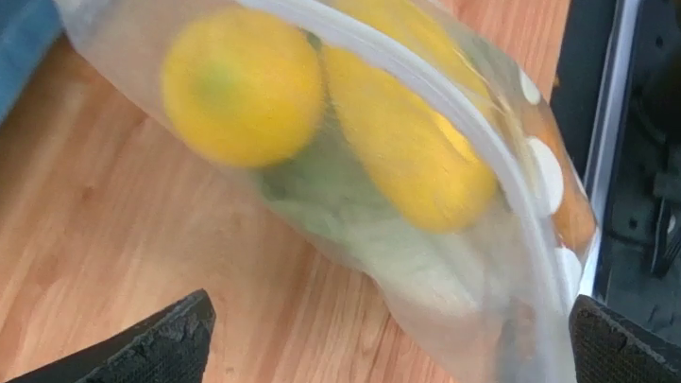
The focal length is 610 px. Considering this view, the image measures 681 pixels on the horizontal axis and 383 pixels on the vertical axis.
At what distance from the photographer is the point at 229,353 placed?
348 millimetres

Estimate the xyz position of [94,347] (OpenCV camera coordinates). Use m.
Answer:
(-0.042, 0.027, 0.108)

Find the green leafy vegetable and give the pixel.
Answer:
(340, 200)

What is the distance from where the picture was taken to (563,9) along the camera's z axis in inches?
17.30

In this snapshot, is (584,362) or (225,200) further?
(225,200)

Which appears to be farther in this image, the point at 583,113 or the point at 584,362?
the point at 583,113

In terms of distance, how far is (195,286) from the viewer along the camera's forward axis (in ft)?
1.186

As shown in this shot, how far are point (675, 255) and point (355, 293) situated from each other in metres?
0.199

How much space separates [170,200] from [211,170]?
0.030 metres

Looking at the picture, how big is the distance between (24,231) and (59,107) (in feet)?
0.267

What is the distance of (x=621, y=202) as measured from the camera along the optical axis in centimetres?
37.6

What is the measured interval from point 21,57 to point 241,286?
6.65 inches

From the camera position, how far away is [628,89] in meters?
0.407

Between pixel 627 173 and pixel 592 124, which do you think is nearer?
pixel 627 173

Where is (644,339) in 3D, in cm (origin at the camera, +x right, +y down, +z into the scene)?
(5.7, 2.8, 10.8)

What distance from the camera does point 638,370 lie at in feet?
0.334

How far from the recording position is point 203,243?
0.371m

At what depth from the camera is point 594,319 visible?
0.127m
